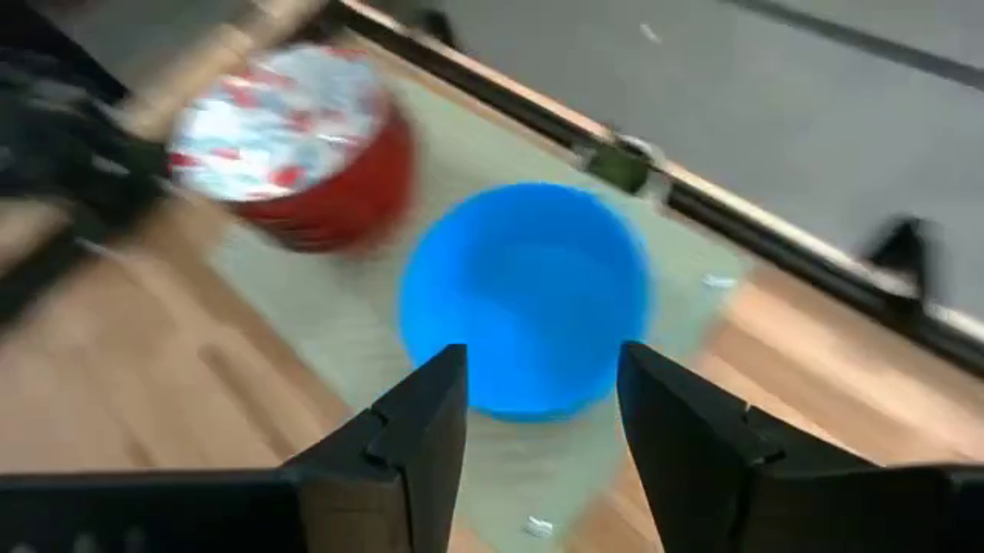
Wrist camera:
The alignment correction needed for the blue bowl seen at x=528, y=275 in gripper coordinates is 0.3 centimetres right and 3.7 centimetres down.
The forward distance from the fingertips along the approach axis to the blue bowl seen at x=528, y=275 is 15.8 centimetres.
